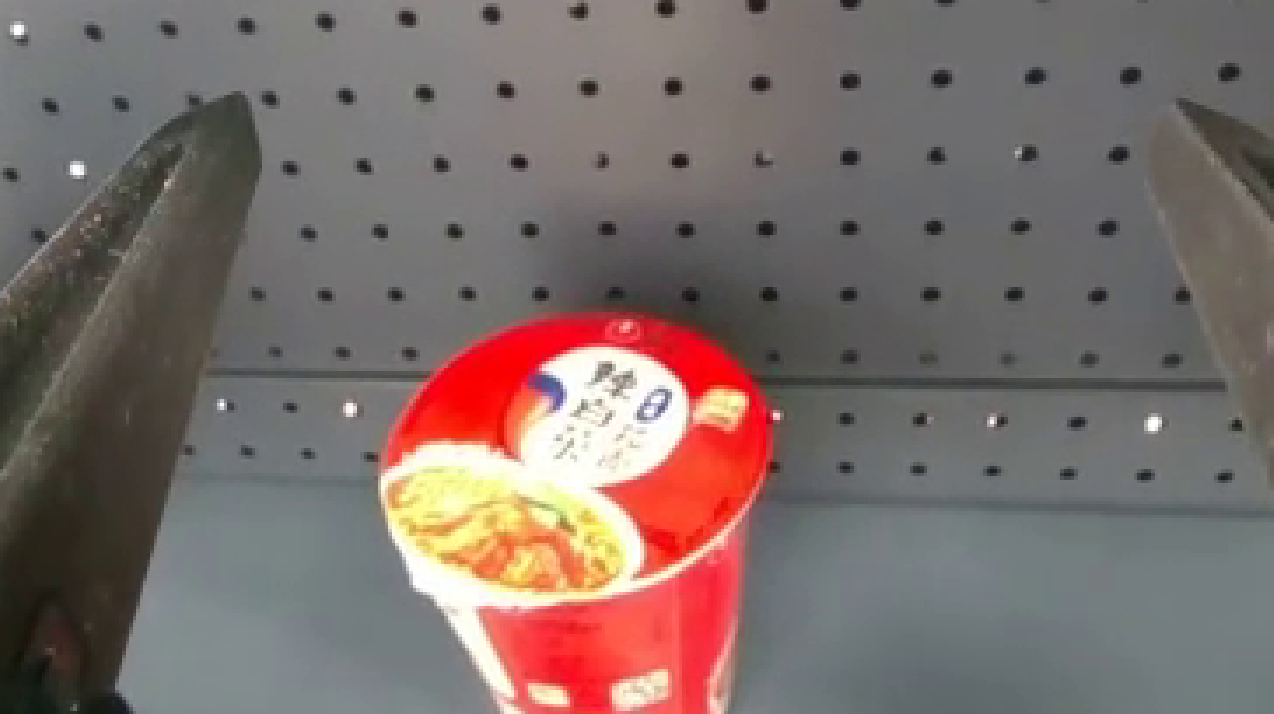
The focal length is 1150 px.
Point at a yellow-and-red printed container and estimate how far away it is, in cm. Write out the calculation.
Pixel: (579, 446)
Endpoints: (386, 515), (739, 571)
Size in the image = √((739 − 386)² + (571 − 515)²) = 357 px
Actual size ≈ 8.6 cm
Distance from the camera = focal length × actual size / size in the image = 1150 × 8.6 / 357 = 27.7 cm
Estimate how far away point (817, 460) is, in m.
0.398
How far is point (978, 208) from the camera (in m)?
0.337
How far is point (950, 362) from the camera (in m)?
0.369
